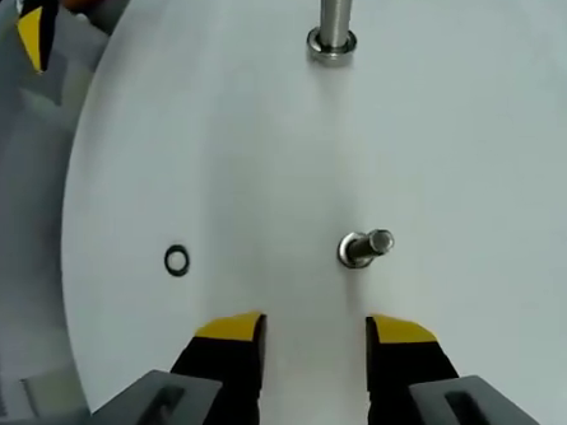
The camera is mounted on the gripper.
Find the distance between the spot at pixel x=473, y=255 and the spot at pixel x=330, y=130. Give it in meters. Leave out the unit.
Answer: 0.121
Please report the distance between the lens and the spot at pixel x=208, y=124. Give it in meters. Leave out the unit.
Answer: 0.172
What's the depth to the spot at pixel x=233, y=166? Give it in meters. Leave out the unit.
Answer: 0.163
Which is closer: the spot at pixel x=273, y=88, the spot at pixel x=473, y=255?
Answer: spot at pixel x=473, y=255
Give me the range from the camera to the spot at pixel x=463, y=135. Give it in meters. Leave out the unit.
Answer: 0.153
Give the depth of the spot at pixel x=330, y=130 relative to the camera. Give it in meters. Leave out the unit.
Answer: 0.162
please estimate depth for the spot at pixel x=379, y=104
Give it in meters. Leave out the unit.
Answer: 0.163
